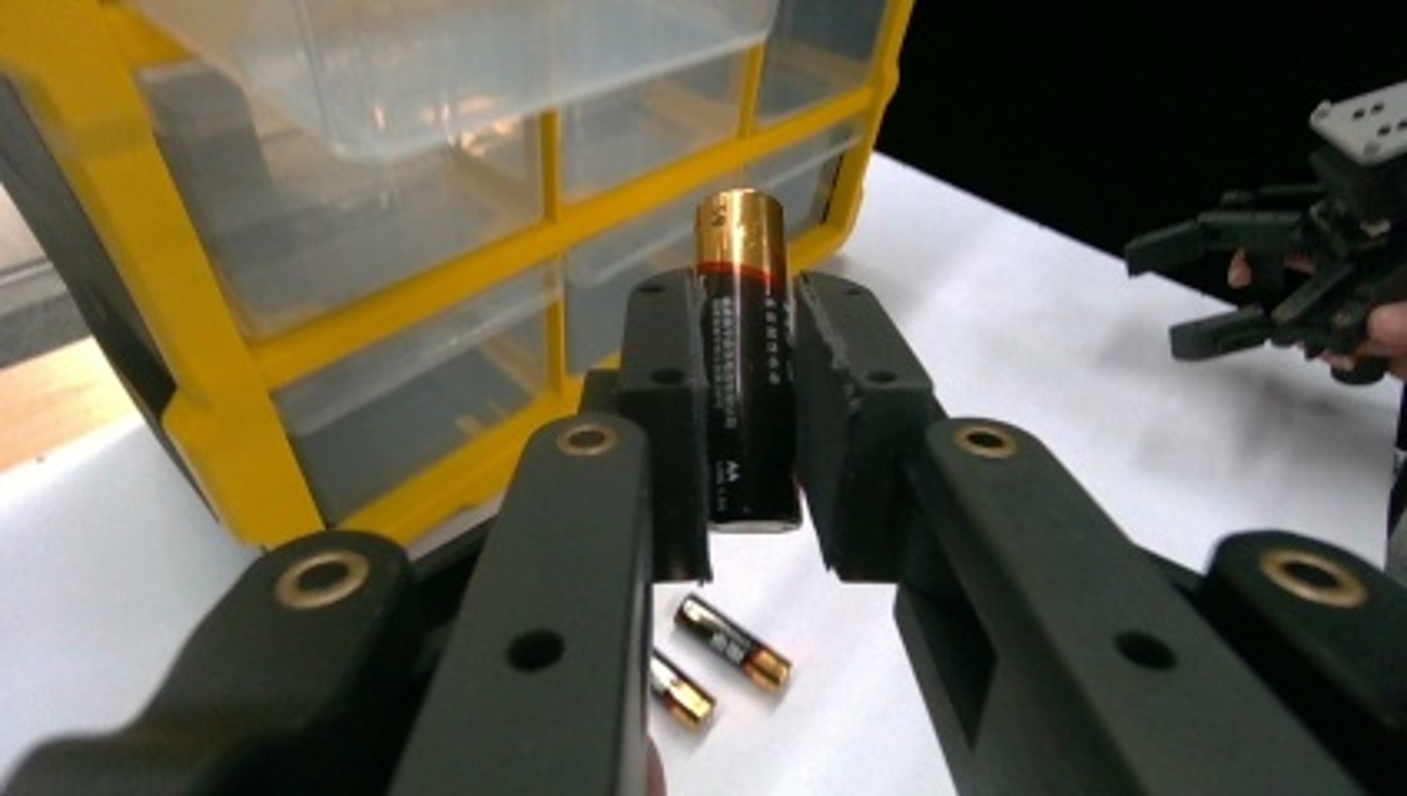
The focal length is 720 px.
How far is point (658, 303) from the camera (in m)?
0.11
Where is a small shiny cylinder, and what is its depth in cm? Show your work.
Pixel: (701, 621)
Edges: (682, 608), (785, 681)
Size in the image = √((785 − 682)² + (681 − 608)²) = 126 px
Real size ≈ 4.8 cm
Distance = focal length × real size / size in the image = 720 × 4.8 / 126 = 27.4 cm
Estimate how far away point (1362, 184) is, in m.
0.34
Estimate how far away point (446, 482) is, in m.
0.30
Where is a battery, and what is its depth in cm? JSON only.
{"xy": [741, 230], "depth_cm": 13.2}
